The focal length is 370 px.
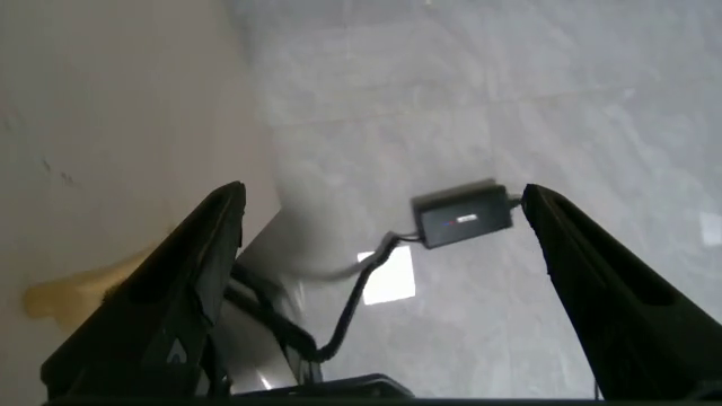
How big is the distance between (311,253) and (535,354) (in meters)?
0.621

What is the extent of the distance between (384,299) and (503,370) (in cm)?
37.5

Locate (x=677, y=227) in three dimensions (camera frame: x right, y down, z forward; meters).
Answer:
(0.813, 0.067, 0.925)

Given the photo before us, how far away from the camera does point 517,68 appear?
0.825 metres

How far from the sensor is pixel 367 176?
82.8 cm

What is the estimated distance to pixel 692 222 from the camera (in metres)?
0.928

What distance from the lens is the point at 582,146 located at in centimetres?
86.8

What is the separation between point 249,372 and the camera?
23.49 inches

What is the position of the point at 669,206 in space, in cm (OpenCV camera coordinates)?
(78.1, 1.5, 91.1)

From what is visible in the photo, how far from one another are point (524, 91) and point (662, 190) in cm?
44.2

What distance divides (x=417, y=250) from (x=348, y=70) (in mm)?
426

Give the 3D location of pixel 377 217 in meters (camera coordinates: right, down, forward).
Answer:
(0.042, 0.037, 0.848)

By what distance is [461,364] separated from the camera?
903mm

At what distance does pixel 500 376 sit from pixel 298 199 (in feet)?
2.214

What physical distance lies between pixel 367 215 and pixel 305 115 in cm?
26.2

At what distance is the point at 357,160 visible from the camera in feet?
2.686

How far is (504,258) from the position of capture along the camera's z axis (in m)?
0.857

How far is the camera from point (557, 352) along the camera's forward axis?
927 millimetres
